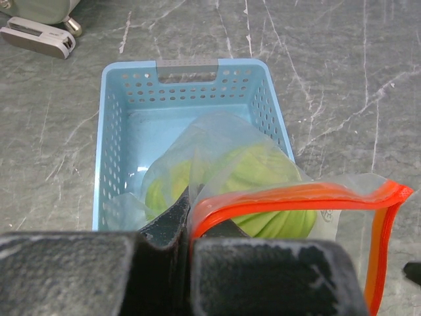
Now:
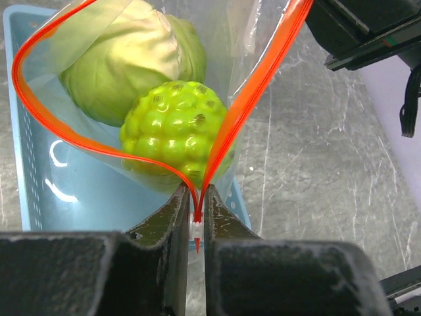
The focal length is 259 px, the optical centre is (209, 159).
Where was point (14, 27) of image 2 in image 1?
[110, 84]
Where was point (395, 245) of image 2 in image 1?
out of view
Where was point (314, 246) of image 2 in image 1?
on the gripper
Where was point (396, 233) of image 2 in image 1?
out of view
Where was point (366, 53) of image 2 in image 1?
moved
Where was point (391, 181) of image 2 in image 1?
out of view
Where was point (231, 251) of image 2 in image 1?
on the gripper
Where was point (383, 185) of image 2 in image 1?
out of view
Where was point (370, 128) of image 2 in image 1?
out of view
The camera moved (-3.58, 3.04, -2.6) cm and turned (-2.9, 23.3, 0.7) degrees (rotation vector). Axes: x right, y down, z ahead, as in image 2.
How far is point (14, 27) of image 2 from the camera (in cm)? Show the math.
Match in image 1: (110, 84)
Lens distortion: small
Without the rotation = (110, 84) rotated by (2.9, -23.3, -0.7) degrees = (-49, 46)
Shift in x = -49 - 14 = -63 px
Pixels from centre = -49 - 209 = -258 px
Depth = (focal length * move right - pixels from centre * move ahead) / shift = (259 * (-3.58) - (-258) * (-2.6)) / (-63) = (-927.22 - 670.8) / (-63) = -1598.02 / (-63) = 25.4 cm
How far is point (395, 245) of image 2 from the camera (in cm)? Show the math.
Match in image 1: out of view, so can't triangulate
Estimated depth ~ 53.0 cm
